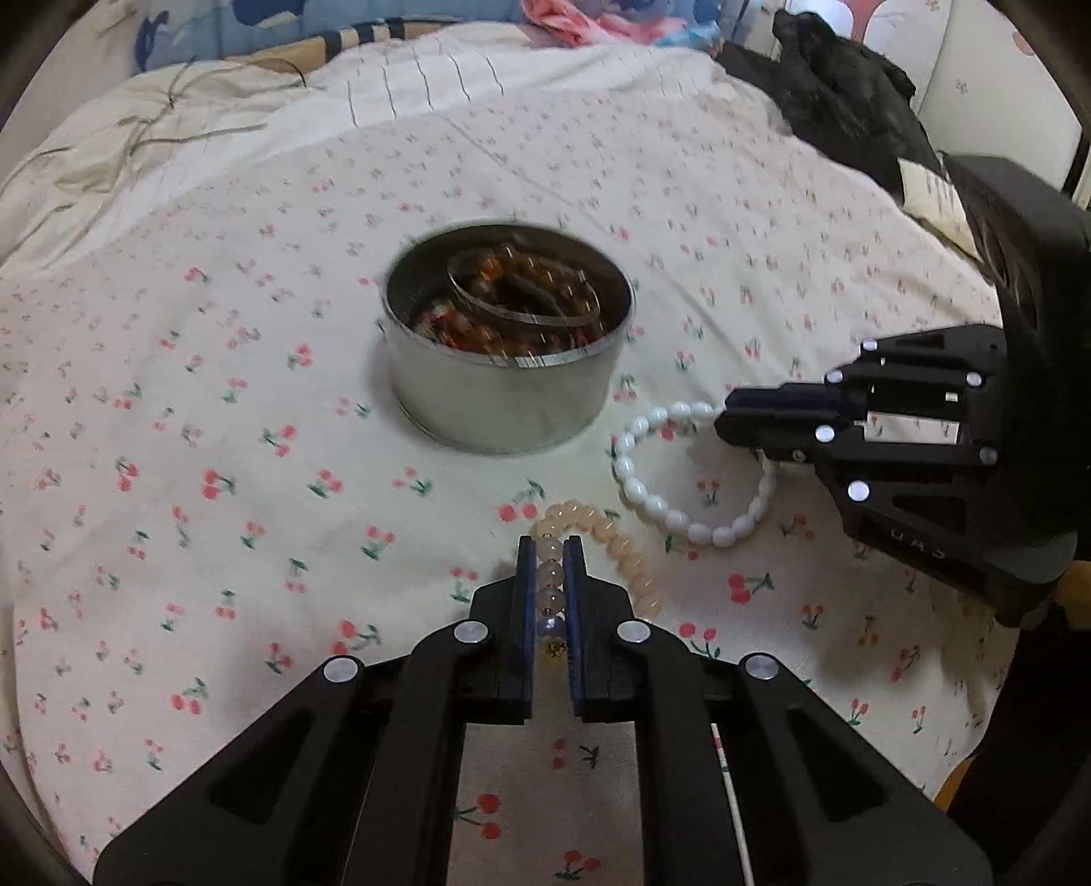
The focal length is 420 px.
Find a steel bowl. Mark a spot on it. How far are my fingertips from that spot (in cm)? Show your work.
Where the fingertips would meet: pixel (542, 554), depth ≈ 13.1 cm
Steel bowl: pixel (475, 401), depth ≈ 13.7 cm
Ahead = object depth − fingertip depth = 13.7 − 13.1 = 0.6 cm
Right of the fingertips ≈ -2.2 cm
Down from the fingertips ≈ -4.9 cm
Straight-line distance = √(ahead² + right² + down²) = √(0.6² + (-2.2)² + (-4.9)²) = 5.4 cm
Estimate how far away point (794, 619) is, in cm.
12.5
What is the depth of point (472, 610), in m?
0.092
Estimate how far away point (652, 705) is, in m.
0.060
